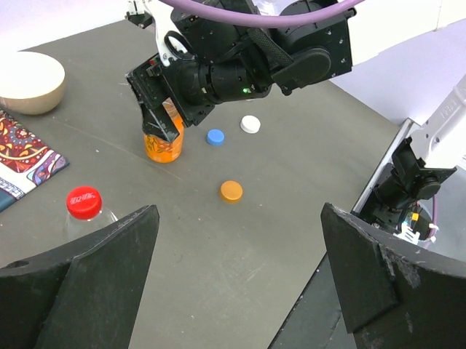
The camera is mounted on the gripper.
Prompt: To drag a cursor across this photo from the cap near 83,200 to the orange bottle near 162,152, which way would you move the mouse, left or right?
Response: right

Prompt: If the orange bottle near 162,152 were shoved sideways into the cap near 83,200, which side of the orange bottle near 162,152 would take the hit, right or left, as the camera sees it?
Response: left

